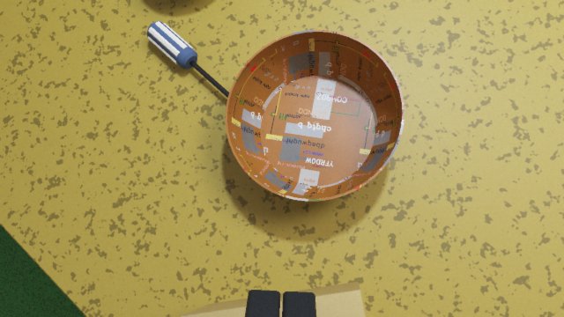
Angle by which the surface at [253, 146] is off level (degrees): 65 degrees
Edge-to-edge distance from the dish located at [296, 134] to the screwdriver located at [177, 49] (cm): 1.7 centimeters
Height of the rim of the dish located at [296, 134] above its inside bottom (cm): 5.1 centimeters
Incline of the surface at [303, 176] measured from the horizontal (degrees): 0 degrees
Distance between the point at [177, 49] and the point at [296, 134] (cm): 14.0 centimeters
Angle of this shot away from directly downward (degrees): 15 degrees
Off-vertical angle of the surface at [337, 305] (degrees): 90 degrees
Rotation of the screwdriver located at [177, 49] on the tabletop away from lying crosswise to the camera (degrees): 43 degrees
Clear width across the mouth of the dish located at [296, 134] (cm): 13.8 centimeters
